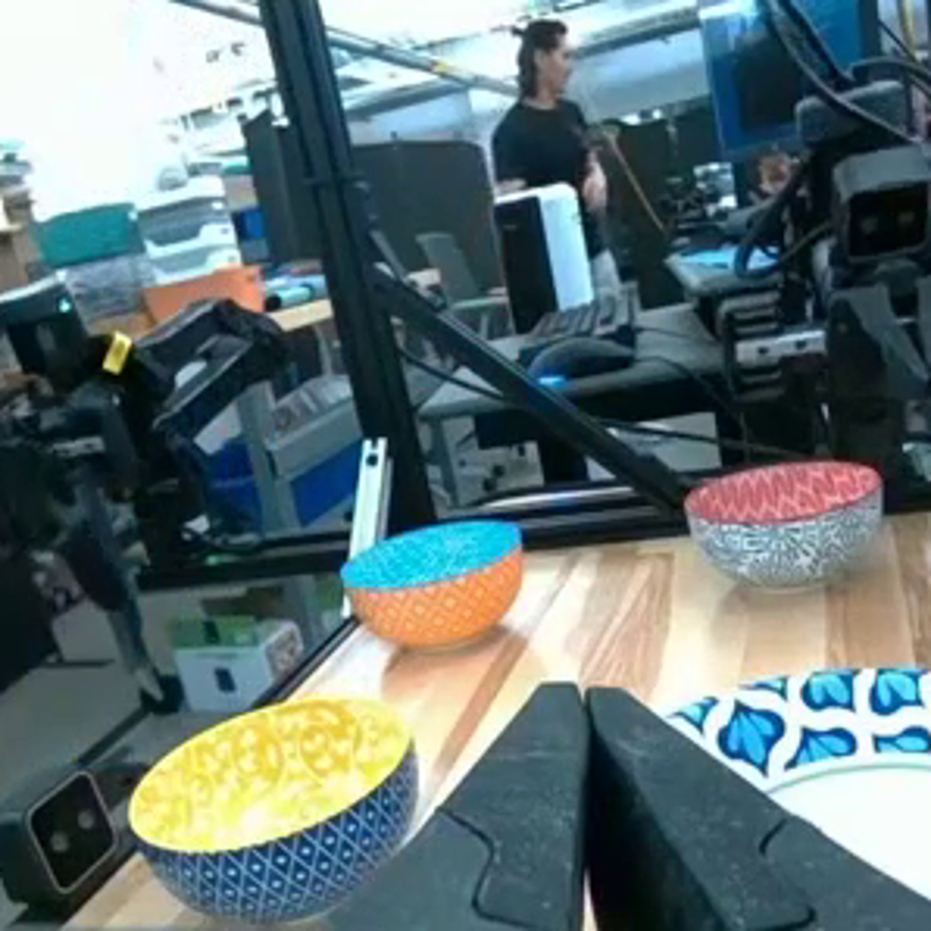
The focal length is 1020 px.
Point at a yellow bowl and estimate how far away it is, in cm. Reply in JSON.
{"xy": [273, 804], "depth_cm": 45.5}
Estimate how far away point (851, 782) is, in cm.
41.3
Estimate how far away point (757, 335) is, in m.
0.57
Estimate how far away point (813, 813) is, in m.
0.40
